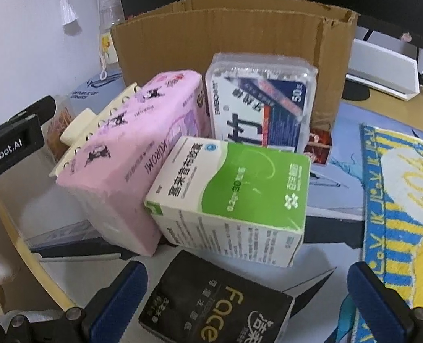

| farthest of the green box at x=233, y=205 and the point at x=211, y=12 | point at x=211, y=12 |
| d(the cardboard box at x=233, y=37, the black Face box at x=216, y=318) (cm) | 17.6 |
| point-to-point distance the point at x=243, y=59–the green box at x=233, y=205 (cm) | 7.7 |
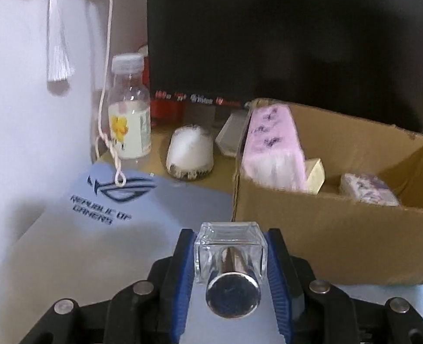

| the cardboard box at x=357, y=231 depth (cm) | 16.7 |
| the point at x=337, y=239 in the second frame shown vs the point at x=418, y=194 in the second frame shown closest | point at x=337, y=239 in the second frame shown |
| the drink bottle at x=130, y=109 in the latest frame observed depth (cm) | 31.3 |
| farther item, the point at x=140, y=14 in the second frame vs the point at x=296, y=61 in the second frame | point at x=140, y=14 in the second frame |
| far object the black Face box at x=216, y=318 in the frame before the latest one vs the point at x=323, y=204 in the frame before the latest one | point at x=323, y=204 in the frame before the latest one |
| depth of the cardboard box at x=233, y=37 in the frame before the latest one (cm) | 15.4 |
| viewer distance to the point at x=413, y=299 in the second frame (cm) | 19.1 |
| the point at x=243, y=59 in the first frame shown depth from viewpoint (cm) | 11.5 |
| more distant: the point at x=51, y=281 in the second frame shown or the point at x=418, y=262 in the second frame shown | point at x=51, y=281 in the second frame shown |
